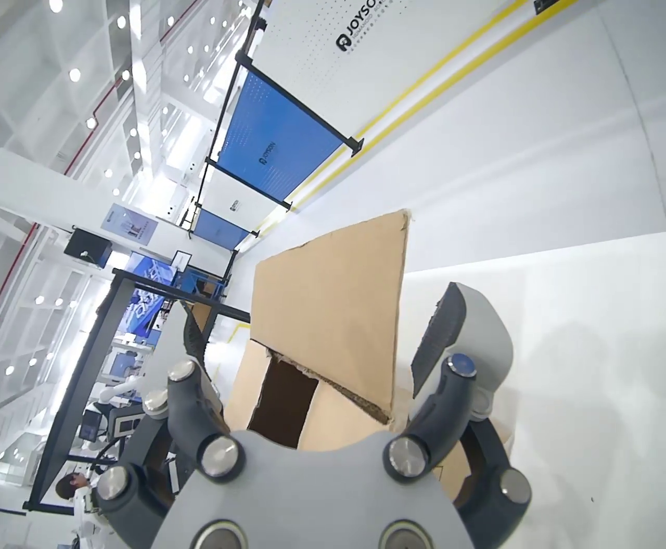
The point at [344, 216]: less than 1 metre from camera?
No
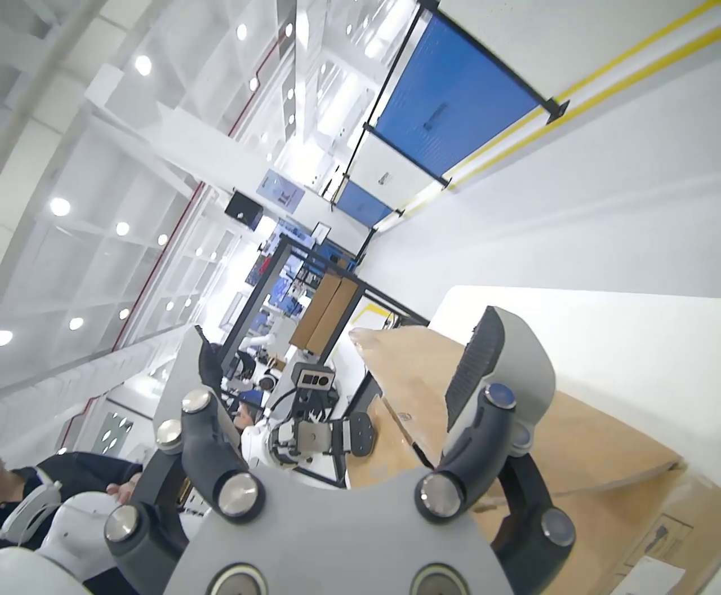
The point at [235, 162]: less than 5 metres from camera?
Yes
